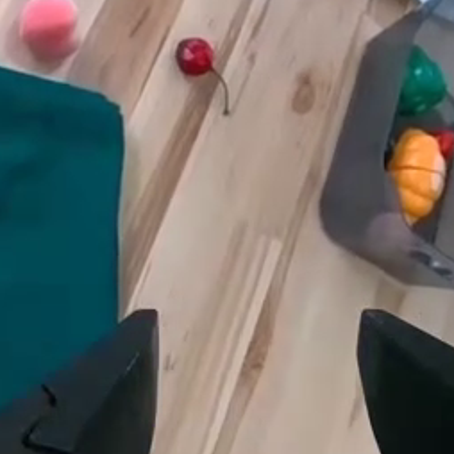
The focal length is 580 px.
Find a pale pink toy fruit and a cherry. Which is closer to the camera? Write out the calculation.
Pale pink toy fruit: at (47, 22), depth: about 30.1 cm
Cherry: at (195, 56), depth: about 35.9 cm
Comparison: 30.1 < 35.9
Answer: pale pink toy fruit
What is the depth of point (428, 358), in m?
0.083
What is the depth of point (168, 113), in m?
0.363
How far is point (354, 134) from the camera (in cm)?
41.7
